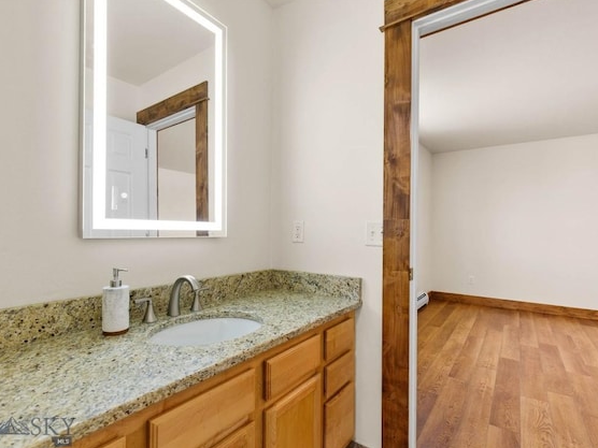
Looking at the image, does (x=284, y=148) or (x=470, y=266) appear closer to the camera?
(x=284, y=148)

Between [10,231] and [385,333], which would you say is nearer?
[10,231]

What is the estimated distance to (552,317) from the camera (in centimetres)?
407

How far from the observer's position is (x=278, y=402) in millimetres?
1004

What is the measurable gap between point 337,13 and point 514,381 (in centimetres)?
277

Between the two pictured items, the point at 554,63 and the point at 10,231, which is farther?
the point at 554,63

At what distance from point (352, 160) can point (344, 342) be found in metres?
0.87

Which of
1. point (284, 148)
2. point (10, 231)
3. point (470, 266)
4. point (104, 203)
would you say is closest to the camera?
point (10, 231)

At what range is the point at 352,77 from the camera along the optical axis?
154cm

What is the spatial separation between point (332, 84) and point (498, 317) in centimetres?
392

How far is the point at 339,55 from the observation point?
1582mm

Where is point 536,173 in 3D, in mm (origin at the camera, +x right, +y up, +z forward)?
(3306, 706, 4354)

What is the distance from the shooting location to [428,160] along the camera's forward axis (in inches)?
193

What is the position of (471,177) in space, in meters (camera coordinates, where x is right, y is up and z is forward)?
(2.65, 0.71, 4.76)

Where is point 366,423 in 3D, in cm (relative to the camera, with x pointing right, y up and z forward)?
(32, -96, 145)

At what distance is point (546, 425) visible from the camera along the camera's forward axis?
5.89 ft

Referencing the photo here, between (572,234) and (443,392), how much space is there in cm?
343

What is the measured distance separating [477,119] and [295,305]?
336cm

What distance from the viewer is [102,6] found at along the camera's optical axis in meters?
1.04

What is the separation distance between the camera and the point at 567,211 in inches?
164

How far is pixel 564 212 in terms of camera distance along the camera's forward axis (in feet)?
13.7

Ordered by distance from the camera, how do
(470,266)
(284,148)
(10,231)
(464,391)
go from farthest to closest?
(470,266), (464,391), (284,148), (10,231)

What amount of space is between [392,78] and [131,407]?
1503mm
